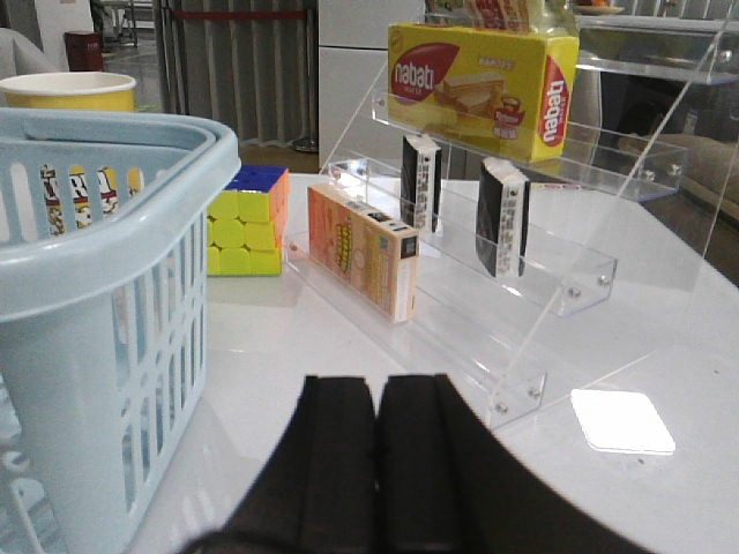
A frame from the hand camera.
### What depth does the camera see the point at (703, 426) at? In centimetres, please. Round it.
39 centimetres

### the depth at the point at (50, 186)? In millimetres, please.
375 millimetres

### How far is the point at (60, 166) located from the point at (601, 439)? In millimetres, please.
395 millimetres

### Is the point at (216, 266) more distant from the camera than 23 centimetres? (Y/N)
Y

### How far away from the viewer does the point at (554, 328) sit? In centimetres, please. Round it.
51 centimetres

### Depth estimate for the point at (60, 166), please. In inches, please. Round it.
15 inches

